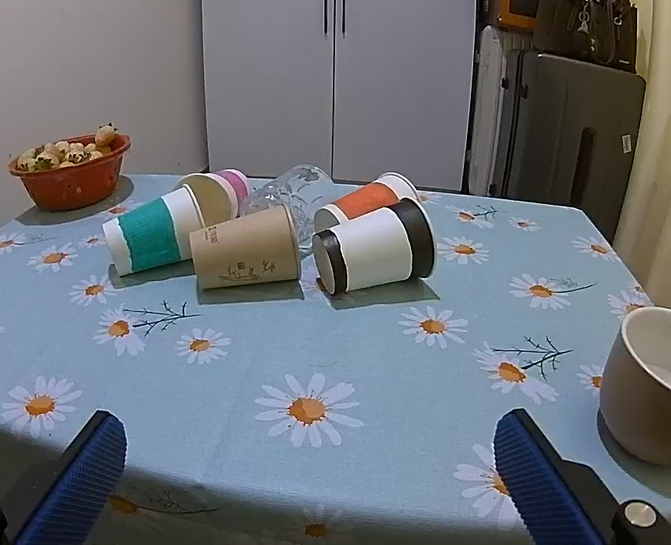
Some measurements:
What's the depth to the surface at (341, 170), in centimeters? 180.3 centimeters
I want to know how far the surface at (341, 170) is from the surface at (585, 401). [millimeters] 1593 millimeters
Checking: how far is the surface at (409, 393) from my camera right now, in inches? 12.0 inches
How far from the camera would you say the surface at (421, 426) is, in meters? 0.277 meters
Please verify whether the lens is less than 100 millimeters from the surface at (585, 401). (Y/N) N
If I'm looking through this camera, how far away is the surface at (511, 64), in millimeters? 1237 millimeters
